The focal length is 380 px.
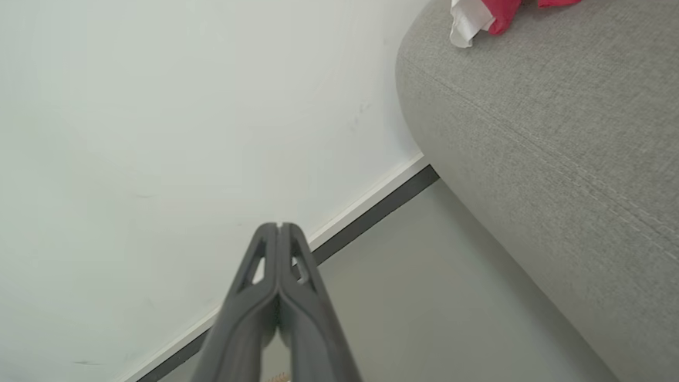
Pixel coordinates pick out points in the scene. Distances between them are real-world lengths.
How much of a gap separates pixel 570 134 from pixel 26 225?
769 millimetres

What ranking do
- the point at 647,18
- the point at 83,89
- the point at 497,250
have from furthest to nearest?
the point at 497,250 > the point at 83,89 > the point at 647,18

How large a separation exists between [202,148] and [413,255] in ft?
1.321

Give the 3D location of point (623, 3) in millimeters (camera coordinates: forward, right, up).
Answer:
(239, 163, 108)

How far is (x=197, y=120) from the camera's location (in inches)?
22.56

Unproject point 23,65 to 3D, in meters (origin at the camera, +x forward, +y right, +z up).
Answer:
(0.466, -0.435, 0.176)

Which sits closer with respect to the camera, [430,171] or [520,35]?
[520,35]

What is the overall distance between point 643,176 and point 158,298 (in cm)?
79.4

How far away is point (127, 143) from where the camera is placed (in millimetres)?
561

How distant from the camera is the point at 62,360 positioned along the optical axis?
30.54 inches

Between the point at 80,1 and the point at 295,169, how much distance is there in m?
0.393

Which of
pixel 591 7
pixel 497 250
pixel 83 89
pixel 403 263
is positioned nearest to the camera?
pixel 591 7

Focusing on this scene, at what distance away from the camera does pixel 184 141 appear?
1.919 ft

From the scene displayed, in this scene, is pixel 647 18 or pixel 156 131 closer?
pixel 647 18

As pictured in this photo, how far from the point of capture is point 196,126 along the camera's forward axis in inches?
22.69

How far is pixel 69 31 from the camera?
462 millimetres

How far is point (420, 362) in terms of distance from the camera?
54.9cm

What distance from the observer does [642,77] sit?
0.214m

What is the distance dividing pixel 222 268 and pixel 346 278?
252 millimetres

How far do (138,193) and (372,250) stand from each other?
0.441m

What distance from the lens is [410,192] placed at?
29.34 inches

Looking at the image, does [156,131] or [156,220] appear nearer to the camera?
[156,131]

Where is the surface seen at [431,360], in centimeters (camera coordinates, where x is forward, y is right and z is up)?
(54.3, 12.9, -23.9)
